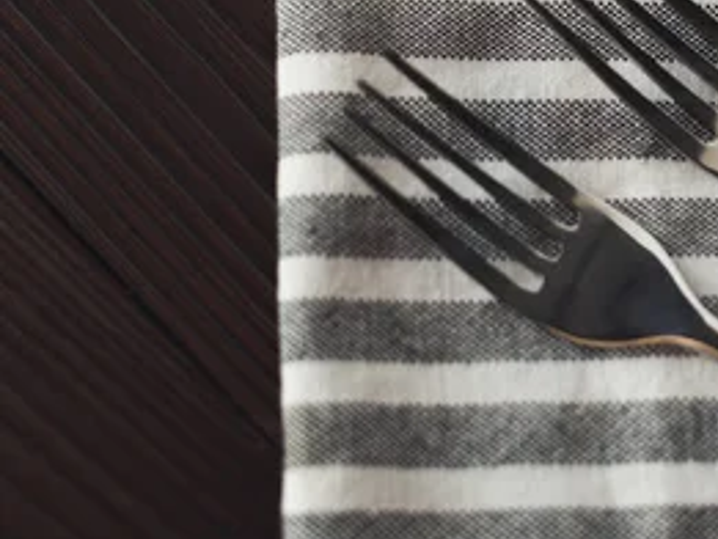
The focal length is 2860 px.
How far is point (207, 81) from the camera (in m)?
0.552
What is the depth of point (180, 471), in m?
0.525
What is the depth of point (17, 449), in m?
0.525
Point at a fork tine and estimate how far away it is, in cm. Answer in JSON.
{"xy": [466, 166], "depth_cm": 53.1}
